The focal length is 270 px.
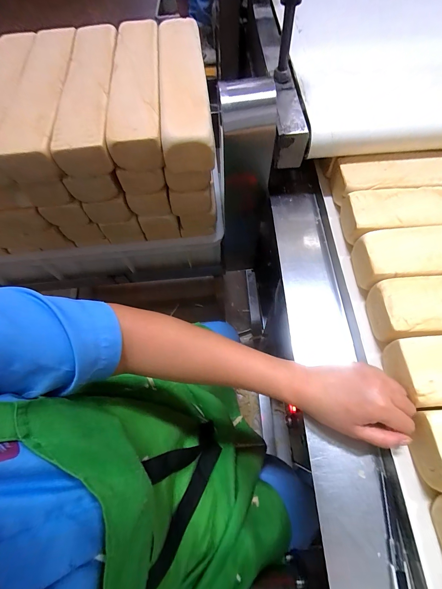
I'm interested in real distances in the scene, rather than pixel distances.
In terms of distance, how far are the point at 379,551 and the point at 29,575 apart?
1.004 ft

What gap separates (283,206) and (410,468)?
396mm

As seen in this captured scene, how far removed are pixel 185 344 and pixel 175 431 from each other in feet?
0.71

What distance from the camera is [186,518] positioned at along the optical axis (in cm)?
39.7

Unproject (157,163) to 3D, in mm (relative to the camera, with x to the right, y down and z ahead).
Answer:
(-97, -202, 418)

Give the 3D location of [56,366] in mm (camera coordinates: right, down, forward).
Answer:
(-150, 66, 248)

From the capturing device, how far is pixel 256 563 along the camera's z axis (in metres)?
0.42

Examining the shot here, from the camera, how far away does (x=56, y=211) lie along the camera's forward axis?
1.597ft

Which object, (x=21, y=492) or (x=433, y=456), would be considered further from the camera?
(x=433, y=456)

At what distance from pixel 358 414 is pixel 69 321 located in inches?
11.89

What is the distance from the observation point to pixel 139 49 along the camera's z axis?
0.53 m

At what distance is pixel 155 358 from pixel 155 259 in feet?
1.24

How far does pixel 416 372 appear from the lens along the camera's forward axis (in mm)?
298

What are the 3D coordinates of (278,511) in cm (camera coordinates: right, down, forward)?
(10.3, 39.1, 48.9)

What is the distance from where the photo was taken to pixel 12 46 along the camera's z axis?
0.53 meters

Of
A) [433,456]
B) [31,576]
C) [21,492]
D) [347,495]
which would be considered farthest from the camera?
[347,495]

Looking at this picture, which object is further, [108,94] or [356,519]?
[108,94]

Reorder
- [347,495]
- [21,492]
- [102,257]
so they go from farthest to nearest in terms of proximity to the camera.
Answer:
[102,257] > [347,495] > [21,492]

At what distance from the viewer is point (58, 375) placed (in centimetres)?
25.4

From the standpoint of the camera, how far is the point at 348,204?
1.412 ft

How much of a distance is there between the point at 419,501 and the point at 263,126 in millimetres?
505

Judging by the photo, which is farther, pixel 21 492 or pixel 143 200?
pixel 143 200

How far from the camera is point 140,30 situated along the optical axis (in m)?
0.53
